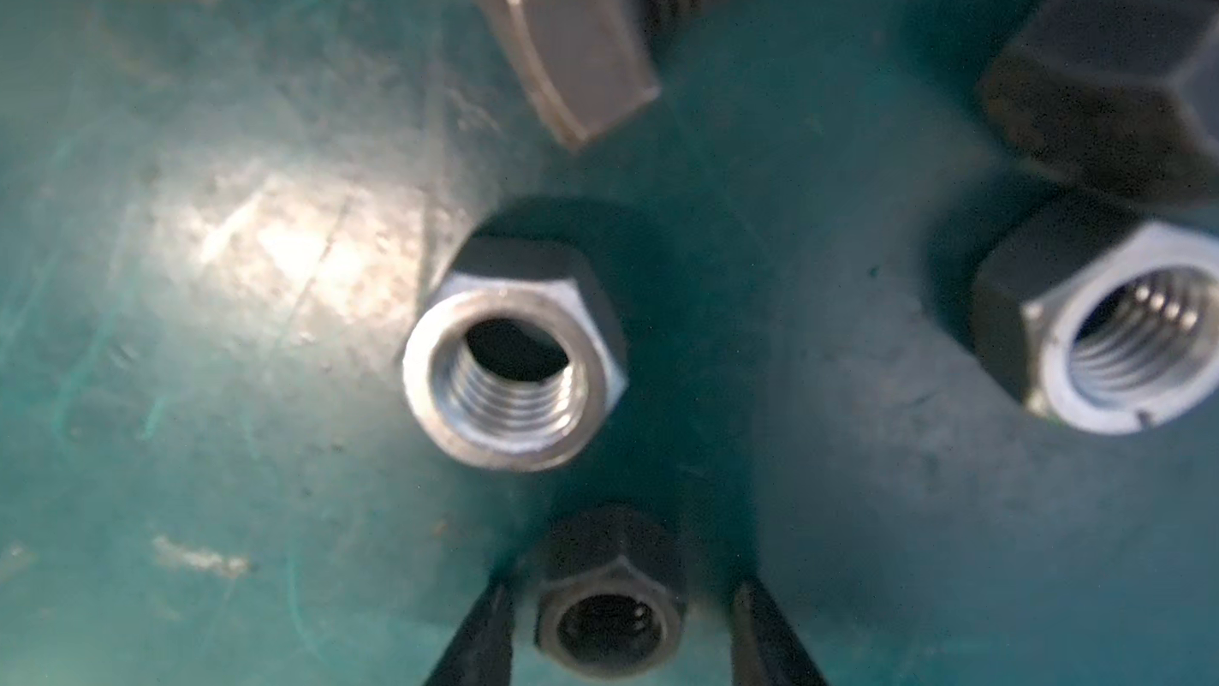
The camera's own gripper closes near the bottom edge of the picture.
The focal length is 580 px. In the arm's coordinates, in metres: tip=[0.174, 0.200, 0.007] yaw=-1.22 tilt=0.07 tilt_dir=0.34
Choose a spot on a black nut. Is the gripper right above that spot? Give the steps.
Black nut: at (608, 576)
Where the gripper would land: (605, 633)
Error right in the image ≈ -0.001 m
Error up in the image ≈ 0.025 m
Image right, in the arm's axes = (cos(yaw), sin(yaw)) = (cos(-1.22), sin(-1.22)) = (0.344, -0.939)
Image up, in the arm's axes = (-sin(yaw), cos(yaw)) = (0.939, 0.344)
Move = error right × image right + error up × image up = -0.001 × (0.344, -0.939) + 0.025 × (0.939, 0.344) = (0.023, 0.010) m
Target = tip + move = (0.174, 0.200) + (0.023, 0.010) = (0.197, 0.210) m
Distance to move = √(0.023² + 0.010²) = 0.025 m
Lined up (within 0.02 m)? 0.025 ≥ 0.02, so no
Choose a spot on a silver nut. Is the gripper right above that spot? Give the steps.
Silver nut: at (1115, 373)
Where the gripper would land: (605, 633)
Error right in the image ≈ 0.060 m
Error up in the image ≈ 0.050 m
Image right, in the arm's axes = (cos(yaw), sin(yaw)) = (cos(-1.22), sin(-1.22)) = (0.344, -0.939)
Image up, in the arm's axes = (-sin(yaw), cos(yaw)) = (0.939, 0.344)
Move = error right × image right + error up × image up = 0.060 × (0.344, -0.939) + 0.050 × (0.939, 0.344) = (0.068, -0.039) m
Target = tip + move = (0.174, 0.200) + (0.068, -0.039) = (0.242, 0.161) m
Distance to move = √(0.068² + (-0.039)²) = 0.078 m
Lined up (within 0.02 m)? 0.078 ≥ 0.02, so no
